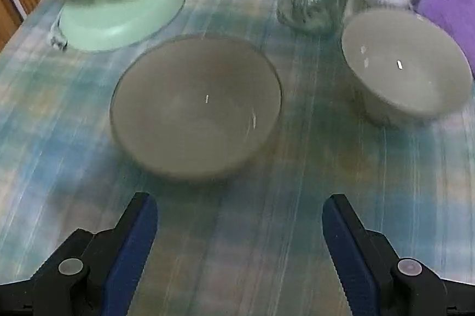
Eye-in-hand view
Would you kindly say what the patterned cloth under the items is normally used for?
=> Covering a table
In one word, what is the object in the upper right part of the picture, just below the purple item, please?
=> Bowl
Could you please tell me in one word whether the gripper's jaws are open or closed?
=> Open
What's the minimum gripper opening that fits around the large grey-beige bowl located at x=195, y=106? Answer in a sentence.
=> I'd estimate 12.5 cm.
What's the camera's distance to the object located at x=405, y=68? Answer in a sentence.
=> That's 29.6 cm.
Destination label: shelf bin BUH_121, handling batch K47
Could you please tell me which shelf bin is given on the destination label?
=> The shelf bin on the label is BUH_121.
